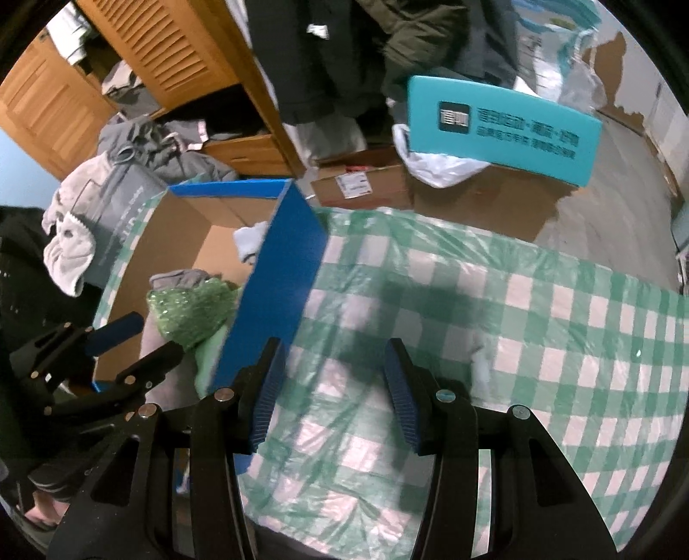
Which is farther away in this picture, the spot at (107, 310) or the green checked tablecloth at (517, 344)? The more distant is the spot at (107, 310).
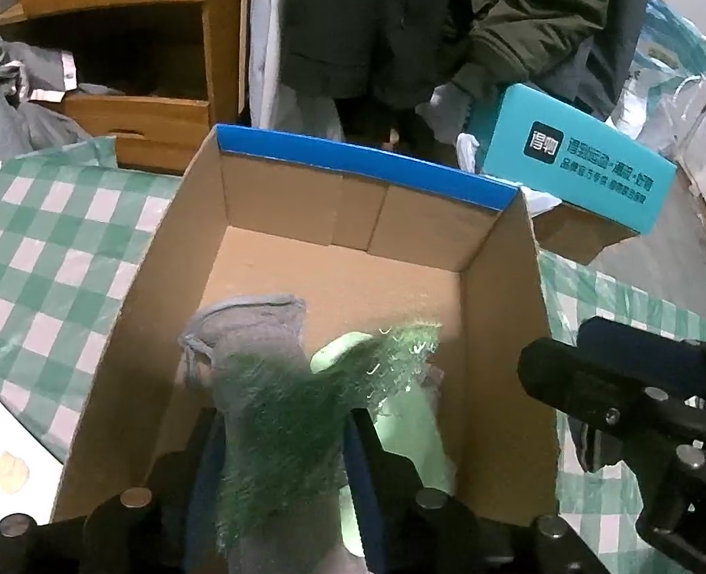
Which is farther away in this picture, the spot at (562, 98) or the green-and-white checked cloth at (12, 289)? The more distant is the spot at (562, 98).
